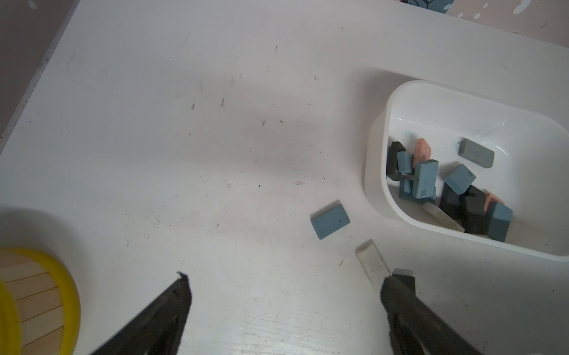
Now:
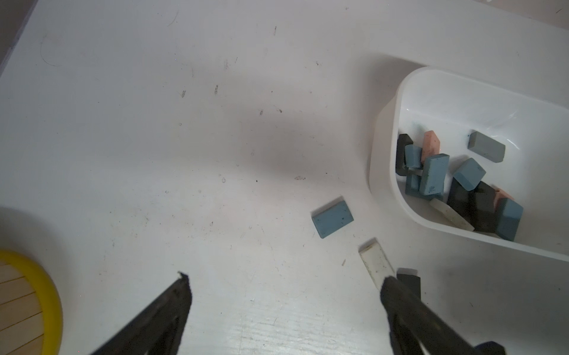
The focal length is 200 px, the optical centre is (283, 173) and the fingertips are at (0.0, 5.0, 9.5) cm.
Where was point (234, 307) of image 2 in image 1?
[237, 304]
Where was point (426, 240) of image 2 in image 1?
[420, 241]
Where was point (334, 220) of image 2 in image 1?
[332, 222]
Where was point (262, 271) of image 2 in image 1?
[264, 270]
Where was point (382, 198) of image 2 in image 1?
[377, 202]
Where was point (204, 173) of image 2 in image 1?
[210, 178]
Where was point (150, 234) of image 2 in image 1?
[160, 234]
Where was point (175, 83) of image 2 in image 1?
[185, 97]
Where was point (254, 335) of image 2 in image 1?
[256, 331]
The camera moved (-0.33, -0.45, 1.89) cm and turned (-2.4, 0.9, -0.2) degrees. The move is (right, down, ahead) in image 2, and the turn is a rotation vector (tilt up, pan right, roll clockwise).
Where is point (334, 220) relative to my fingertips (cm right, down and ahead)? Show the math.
Same point in image 1: (332, 222)
Lens distortion: small
Corrected for the turn = (332, 222) rotated by (2.4, -0.9, 0.2) degrees = (328, 213)
Parallax in y = 213 - 220 = -7 px, too small to triangulate
Depth ≈ 23.3 cm
Right of the camera ≈ 6.0 cm
Down from the camera ≈ 5.2 cm
From the fingertips = (right, down, depth) - fingertips = (6.0, 5.2, 23.3) - (0.0, 5.0, 9.5) = (6.0, 0.2, 13.8) cm
Is that point where the fingertips would close? no
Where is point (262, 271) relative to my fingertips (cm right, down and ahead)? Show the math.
Same point in image 1: (264, 270)
Lens distortion: small
Corrected for the turn = (264, 270) rotated by (2.4, -0.9, 0.2) degrees = (261, 260)
Parallax in y = 260 - 271 = -11 px
Pixels from centre = 260 - 173 = 87 px
Depth = (focal length · move down - pixels from centre · move ahead) / parallax = (200 · (-0.45) - 87 · 1.89) / (-11) = (-90 - 164.43) / (-11) = -254.43 / (-11) = 23.1 cm
Right of the camera ≈ -2.4 cm
Down from the camera ≈ 10.6 cm
From the fingertips = (right, down, depth) - fingertips = (-2.4, 10.6, 23.1) - (0.0, 5.0, 9.5) = (-2.4, 5.6, 13.6) cm
Is that point where the fingertips would close? no
